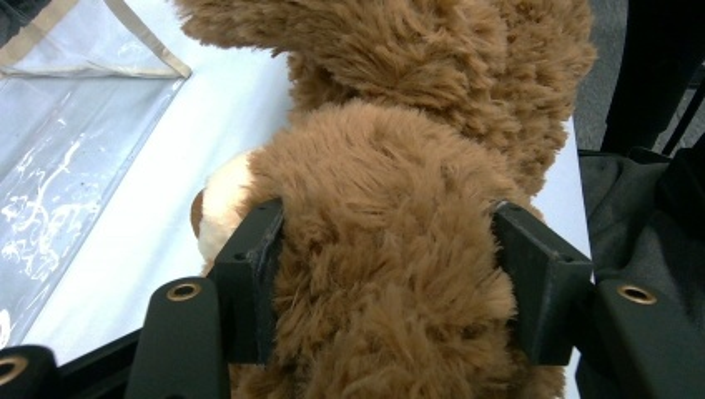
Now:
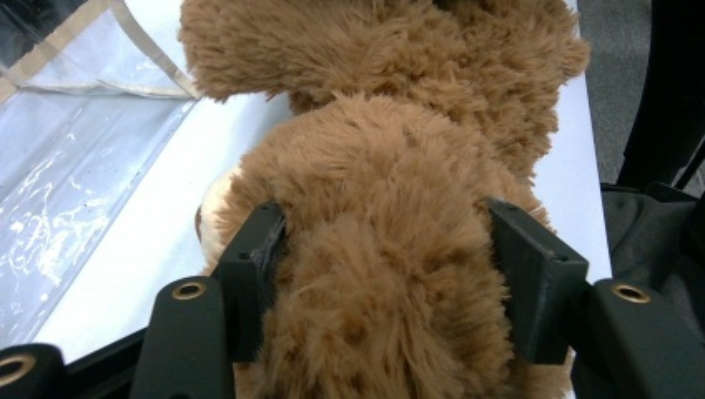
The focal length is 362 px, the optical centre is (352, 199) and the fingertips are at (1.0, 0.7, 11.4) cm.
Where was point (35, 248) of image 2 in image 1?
[33, 230]
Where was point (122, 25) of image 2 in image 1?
[108, 3]
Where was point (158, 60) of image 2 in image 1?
[145, 38]
